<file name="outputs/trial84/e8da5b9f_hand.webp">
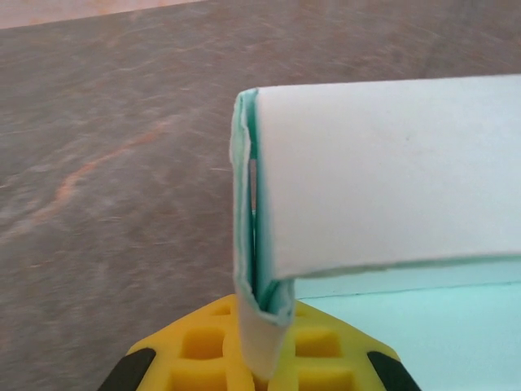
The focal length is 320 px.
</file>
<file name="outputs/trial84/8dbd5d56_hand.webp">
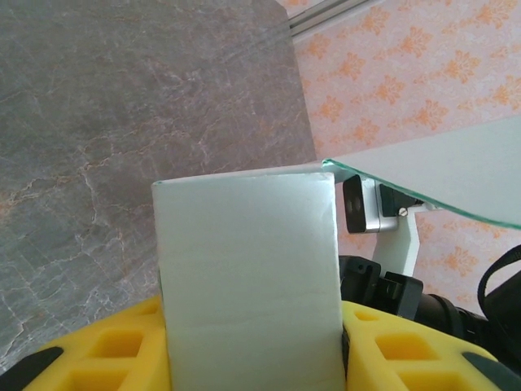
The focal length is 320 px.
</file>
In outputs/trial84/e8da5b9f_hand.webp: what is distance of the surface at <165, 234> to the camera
roughly 6.6 inches

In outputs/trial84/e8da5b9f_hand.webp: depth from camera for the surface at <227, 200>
roughly 7.2 inches

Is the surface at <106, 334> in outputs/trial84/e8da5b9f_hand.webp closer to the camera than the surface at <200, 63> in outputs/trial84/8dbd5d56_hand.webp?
yes

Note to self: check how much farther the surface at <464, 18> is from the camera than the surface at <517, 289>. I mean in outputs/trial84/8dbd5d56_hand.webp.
roughly 15.1 inches

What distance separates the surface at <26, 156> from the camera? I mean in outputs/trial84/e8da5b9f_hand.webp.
roughly 8.0 inches

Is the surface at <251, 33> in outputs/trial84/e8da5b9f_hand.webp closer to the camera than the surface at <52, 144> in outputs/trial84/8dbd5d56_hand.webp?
no

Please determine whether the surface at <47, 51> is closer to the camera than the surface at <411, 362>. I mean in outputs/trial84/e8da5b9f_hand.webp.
no

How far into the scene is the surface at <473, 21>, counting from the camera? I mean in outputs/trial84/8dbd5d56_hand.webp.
roughly 21.8 inches

